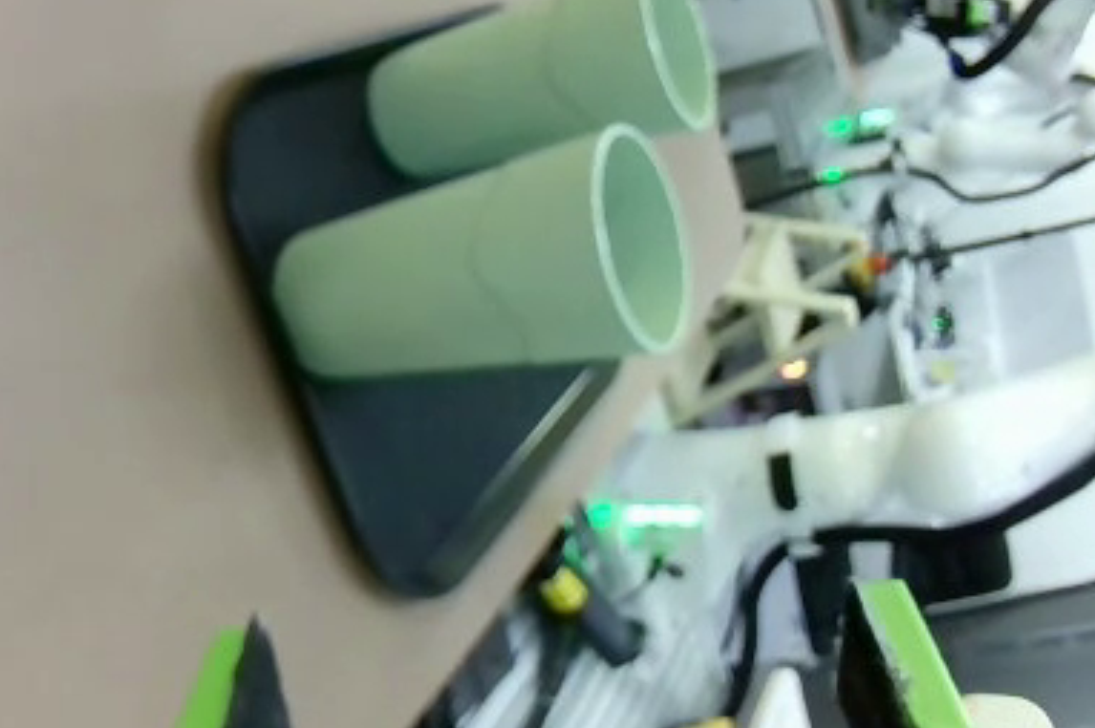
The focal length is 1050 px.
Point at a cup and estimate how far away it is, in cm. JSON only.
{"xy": [551, 256], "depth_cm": 36.6}
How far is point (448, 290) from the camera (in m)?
0.391
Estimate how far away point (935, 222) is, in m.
2.808
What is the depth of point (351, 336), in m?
0.423
